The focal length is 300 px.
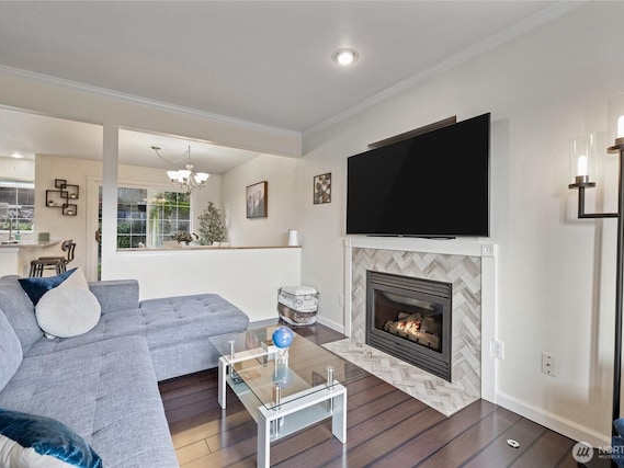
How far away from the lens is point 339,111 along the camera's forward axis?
3.22 metres

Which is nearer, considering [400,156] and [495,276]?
[495,276]

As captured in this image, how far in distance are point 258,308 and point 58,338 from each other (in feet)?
6.66

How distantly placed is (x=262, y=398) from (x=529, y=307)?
64.3 inches

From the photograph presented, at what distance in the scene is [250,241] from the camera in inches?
225

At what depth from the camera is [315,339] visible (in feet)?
10.2

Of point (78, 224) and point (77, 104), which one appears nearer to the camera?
point (77, 104)

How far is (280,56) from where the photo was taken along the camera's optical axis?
2.24 m

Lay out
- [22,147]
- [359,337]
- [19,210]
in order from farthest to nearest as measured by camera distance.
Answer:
1. [19,210]
2. [22,147]
3. [359,337]

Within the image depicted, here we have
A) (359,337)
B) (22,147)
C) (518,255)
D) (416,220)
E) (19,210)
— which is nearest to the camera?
(518,255)

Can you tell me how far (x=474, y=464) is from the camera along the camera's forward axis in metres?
1.43

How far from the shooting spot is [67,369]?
151 centimetres

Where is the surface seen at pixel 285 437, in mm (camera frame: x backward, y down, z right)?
(-1637, 1107, -139)

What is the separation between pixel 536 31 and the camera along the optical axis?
1.75 meters

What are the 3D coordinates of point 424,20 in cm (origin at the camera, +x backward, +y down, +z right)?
(-182, -131, 69)

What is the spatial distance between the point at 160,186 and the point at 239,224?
1.90 metres

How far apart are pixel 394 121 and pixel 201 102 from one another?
1.93 m

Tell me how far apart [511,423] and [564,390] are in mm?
352

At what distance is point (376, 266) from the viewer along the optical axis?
2842 millimetres

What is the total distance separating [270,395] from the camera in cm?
151

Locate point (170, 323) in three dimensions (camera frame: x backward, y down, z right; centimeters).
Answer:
(-225, 66, -103)

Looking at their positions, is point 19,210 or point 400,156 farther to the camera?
point 19,210

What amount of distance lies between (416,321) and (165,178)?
19.4 feet
